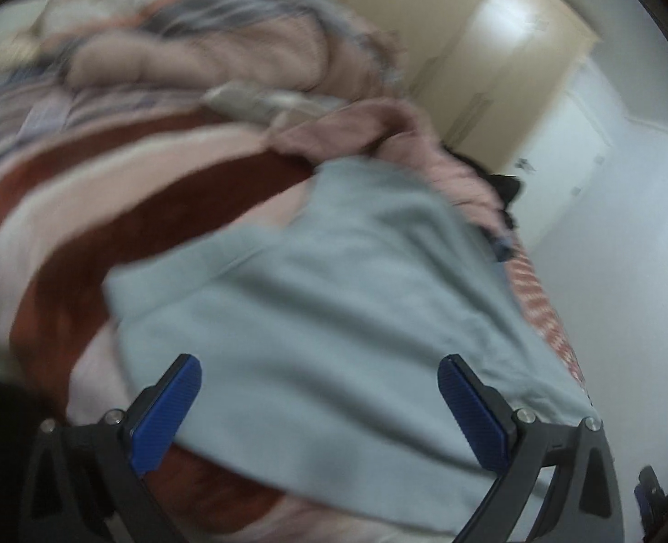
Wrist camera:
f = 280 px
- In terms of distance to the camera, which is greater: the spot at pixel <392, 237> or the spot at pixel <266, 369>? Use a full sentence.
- Of the spot at pixel <392, 237> and the spot at pixel <266, 369>, the one farther from the camera is the spot at pixel <392, 237>.
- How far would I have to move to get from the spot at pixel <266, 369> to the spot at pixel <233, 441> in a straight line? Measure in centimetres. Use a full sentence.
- Measured in 3D, the distance from the spot at pixel <266, 369> to the spot at pixel <233, 441> is 4.5 centimetres.
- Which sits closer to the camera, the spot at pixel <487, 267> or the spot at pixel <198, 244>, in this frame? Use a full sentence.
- Weighing the spot at pixel <487, 267> against the spot at pixel <198, 244> for camera distance, the nearer is the spot at pixel <198, 244>.
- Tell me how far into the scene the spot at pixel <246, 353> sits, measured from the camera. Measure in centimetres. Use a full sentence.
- The spot at pixel <246, 353> is at a depth of 14.5 centimetres.
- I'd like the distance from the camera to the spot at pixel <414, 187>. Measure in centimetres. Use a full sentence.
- In camera coordinates, the spot at pixel <414, 187> has a depth of 30.8 centimetres.
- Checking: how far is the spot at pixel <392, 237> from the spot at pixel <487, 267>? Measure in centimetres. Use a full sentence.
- In the real scene, the spot at pixel <392, 237> and the spot at pixel <487, 267> are separated by 16.4 centimetres, point to point.
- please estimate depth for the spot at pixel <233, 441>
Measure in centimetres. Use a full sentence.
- From the lens, the spot at pixel <233, 441> is about 11.5 centimetres away.
